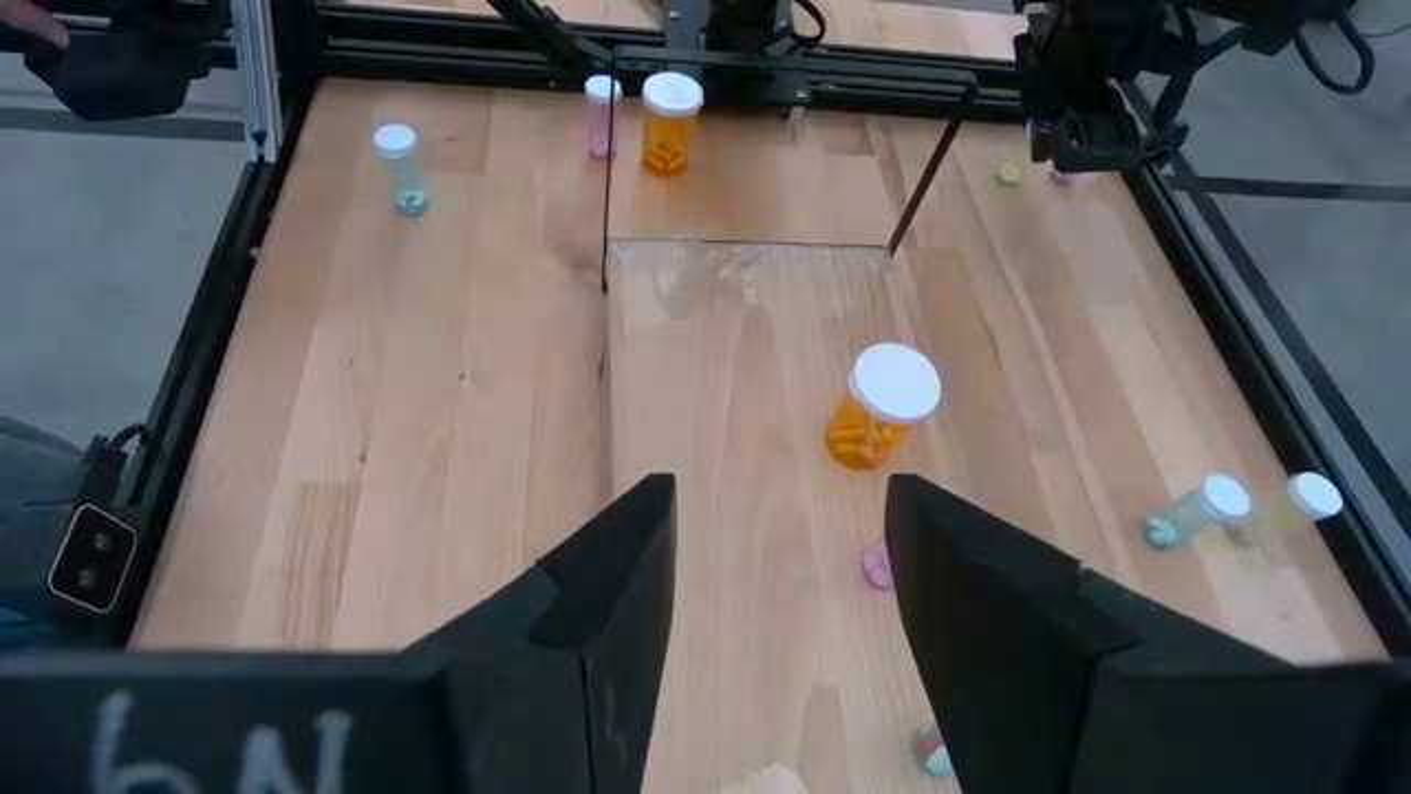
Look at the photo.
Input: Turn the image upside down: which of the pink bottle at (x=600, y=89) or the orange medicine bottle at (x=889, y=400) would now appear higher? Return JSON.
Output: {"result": "the orange medicine bottle"}
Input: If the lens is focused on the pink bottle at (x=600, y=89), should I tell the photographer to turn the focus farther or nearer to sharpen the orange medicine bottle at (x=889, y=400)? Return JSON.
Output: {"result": "nearer"}
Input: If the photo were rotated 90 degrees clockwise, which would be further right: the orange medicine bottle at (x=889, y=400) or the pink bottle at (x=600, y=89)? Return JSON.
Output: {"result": "the pink bottle"}
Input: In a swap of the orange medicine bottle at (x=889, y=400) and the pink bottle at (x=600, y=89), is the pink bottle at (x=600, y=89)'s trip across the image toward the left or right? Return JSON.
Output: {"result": "right"}
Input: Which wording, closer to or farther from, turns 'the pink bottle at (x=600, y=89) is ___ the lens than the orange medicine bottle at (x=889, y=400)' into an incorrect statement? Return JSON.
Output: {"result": "closer to"}
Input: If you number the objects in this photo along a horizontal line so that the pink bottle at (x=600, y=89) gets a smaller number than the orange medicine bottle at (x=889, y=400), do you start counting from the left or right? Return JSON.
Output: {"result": "left"}
